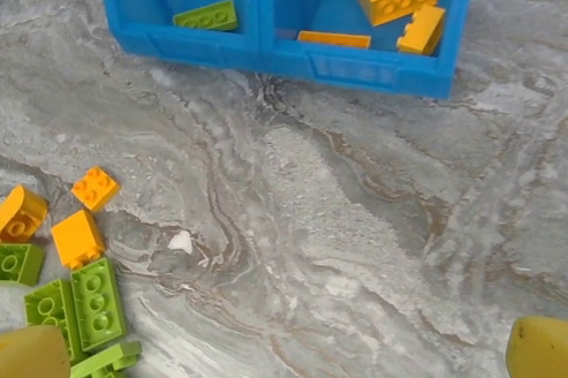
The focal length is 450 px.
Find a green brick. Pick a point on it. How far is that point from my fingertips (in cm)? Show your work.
Where the fingertips would meet: pixel (287, 342), depth ≈ 9.3 cm
Green brick: pixel (16, 263), depth ≈ 36.0 cm
Forward = object depth - fingertip depth = 36.0 - 9.3 = 26.7 cm
Right of the fingertips ≈ -21.6 cm
Down from the fingertips ≈ 3.8 cm
Distance = √(forward² + right² + down²) = √(26.7² + (-21.6)² + 3.8²) = 34.6 cm
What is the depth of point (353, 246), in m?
0.338
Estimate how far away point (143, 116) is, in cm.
43.3
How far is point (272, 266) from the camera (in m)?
0.342
